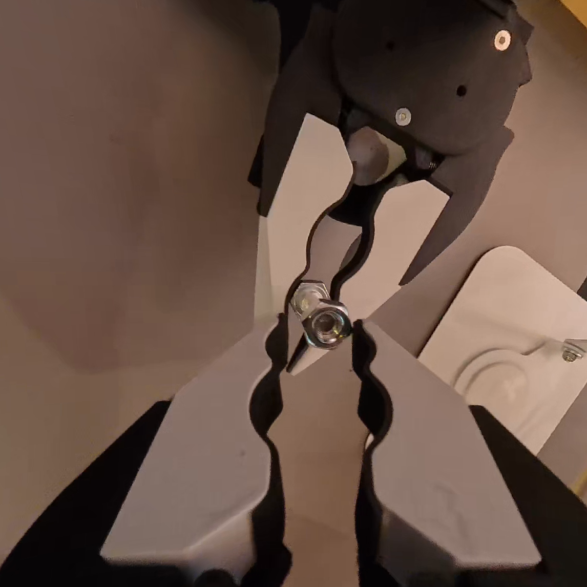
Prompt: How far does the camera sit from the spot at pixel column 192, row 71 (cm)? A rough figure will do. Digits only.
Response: 30

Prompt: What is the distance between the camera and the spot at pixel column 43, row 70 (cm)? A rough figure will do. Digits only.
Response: 29

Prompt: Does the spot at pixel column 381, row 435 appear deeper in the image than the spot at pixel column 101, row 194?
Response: no

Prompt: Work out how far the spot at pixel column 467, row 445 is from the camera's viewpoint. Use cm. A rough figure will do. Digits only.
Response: 8

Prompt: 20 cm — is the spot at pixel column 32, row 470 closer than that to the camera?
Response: no

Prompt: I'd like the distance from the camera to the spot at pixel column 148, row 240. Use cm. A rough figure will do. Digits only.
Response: 30

